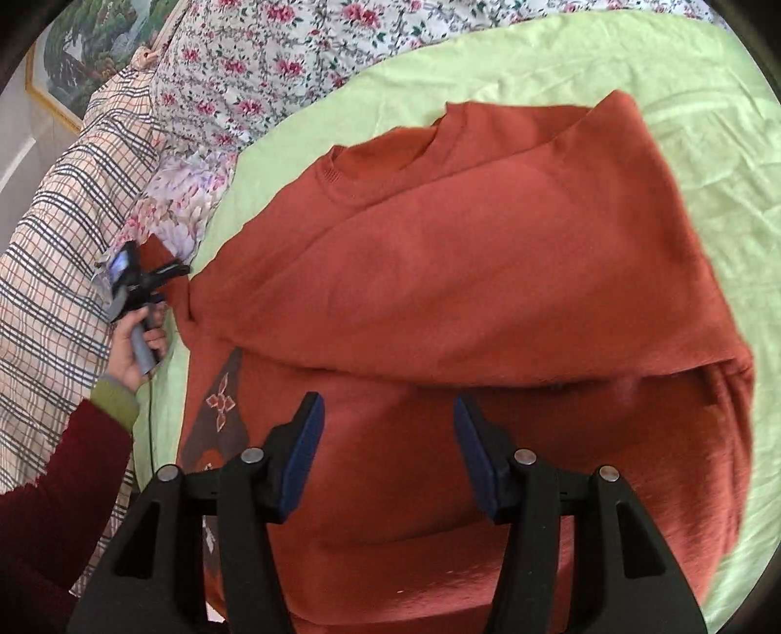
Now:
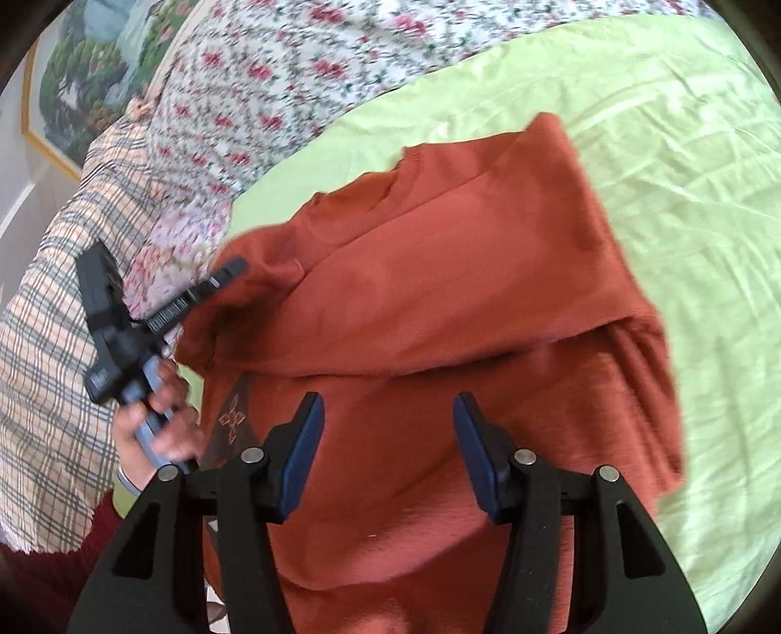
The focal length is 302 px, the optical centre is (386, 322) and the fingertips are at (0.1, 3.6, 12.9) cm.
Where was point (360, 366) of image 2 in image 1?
[374, 367]
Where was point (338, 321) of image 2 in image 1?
[351, 303]
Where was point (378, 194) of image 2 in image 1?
[411, 153]
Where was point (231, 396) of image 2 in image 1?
[220, 376]
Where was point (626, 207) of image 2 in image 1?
[711, 219]
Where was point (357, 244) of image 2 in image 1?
[382, 207]
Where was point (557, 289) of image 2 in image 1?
[651, 304]
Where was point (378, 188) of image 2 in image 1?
[412, 145]
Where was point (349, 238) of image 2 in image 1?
[373, 200]
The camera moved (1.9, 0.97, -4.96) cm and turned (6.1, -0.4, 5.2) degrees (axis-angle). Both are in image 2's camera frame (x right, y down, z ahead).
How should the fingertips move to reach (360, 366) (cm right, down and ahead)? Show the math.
In image 1: (374, 367)
Lens distortion: small
Corrected for the turn = (374, 367) rotated by (-6.1, 0.4, -5.2) degrees = (382, 401)
Parallax in y = 401 - 366 = 35 px
Pixels from centre = 401 - 322 = 79 px
Depth = (focal length × move down - pixels from centre × move ahead) / parallax = (302 × 0.97 - 79 × (-4.96)) / 35 = (292.94 - (-391.84)) / 35 = 684.78 / 35 = 19.6 cm
Right of the camera = (x - centre x) × depth / focal length = (360 - 386) × 19.6 / 302 = -1.7 cm
Down from the camera = (y - centre y) × depth / focal length = (366 - 322) × 19.6 / 302 = 2.9 cm
Offset = (right, down, depth) - fingertips = (-1.7, 2.9, 19.6) - (0.1, 3.6, 12.9) = (-1.8, -0.7, 6.7) cm
Is that point where the fingertips would close? no
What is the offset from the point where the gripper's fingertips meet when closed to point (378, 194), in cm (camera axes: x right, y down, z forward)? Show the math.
In image 1: (411, 153)
Lens distortion: noticeable, but triangulation still works here
Corrected for the turn = (411, 153) rotated by (-6.1, 0.4, -5.2) degrees = (399, 191)
Parallax in x = 399 - 378 = 21 px
Pixels from centre = 399 - 386 = 13 px
Depth = (focal length × move right - pixels from centre × move ahead) / parallax = (302 × 1.9 - 13 × (-4.96)) / 21 = (573.8 - (-64.48)) / 21 = 638.28 / 21 = 30.4 cm
Right of the camera ≈ -0.8 cm
Down from the camera ≈ -13.8 cm
Offset = (right, down, depth) - fingertips = (-0.8, -13.8, 30.4) - (0.1, 3.6, 12.9) = (-0.9, -17.4, 17.5) cm
Is that point where the fingertips would close? no
